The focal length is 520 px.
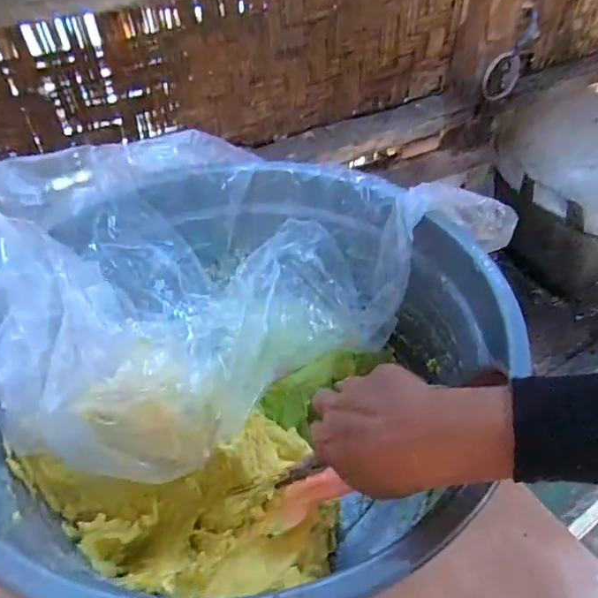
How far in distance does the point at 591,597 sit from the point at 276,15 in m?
0.916

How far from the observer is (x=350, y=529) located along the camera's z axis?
453 millimetres

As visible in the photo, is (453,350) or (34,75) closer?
(453,350)

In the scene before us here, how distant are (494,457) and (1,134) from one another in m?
0.815

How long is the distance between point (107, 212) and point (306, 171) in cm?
18.3

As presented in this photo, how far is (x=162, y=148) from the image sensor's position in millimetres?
526

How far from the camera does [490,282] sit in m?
0.408

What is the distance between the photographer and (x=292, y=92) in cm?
100.8

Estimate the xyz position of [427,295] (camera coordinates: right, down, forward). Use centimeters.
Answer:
(12.7, -0.2, 50.1)

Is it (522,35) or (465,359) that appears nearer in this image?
(465,359)

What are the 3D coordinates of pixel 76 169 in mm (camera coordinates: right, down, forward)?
(-191, -109, 506)

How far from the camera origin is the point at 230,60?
915 millimetres

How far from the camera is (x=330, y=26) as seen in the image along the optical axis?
3.224ft

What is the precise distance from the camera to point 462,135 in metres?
1.166

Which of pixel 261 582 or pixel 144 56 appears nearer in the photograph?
pixel 261 582

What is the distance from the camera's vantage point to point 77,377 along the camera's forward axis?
38.5cm

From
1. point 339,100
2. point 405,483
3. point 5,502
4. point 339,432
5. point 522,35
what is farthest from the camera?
point 522,35

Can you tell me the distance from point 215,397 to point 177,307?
0.347 feet

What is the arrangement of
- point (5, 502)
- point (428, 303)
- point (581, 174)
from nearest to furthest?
point (5, 502) < point (428, 303) < point (581, 174)

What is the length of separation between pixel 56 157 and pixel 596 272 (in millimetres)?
681

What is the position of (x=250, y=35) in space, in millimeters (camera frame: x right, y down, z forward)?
(-69, -411, 909)

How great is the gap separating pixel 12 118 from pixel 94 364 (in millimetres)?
561

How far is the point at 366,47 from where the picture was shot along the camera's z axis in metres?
1.034
